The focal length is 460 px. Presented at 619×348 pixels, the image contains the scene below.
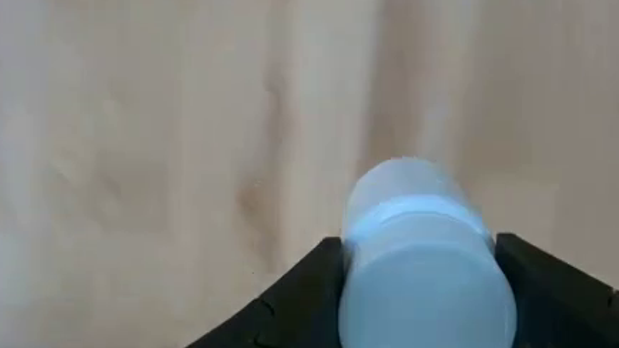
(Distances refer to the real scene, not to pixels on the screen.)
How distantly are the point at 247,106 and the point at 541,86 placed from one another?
0.139 meters

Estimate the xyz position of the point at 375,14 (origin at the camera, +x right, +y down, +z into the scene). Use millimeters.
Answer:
(31, -73, 210)

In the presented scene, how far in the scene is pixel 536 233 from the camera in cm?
20.9

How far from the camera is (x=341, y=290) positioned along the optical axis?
90 mm

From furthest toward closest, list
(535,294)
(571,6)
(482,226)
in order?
(571,6) → (482,226) → (535,294)

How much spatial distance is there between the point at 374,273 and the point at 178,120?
0.580ft

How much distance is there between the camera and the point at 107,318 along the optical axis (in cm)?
27.0

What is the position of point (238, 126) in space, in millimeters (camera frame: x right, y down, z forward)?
(-34, -24, 234)

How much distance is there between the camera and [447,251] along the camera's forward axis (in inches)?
3.34

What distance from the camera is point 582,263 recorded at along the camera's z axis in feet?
0.676

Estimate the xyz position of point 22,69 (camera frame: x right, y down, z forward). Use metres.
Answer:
(-0.145, -0.054, 0.255)

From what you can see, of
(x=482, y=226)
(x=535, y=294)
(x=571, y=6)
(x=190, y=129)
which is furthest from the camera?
(x=190, y=129)

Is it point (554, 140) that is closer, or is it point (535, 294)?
point (535, 294)

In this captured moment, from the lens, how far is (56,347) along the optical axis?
11.06 inches

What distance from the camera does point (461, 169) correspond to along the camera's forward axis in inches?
8.36

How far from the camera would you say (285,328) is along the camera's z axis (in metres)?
0.066

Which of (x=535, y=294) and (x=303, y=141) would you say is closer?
(x=535, y=294)

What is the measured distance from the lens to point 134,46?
0.239 m

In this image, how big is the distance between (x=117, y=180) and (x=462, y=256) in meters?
0.213

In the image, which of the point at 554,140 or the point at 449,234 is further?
the point at 554,140

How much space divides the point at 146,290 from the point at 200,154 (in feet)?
0.268

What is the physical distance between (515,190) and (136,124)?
7.51 inches
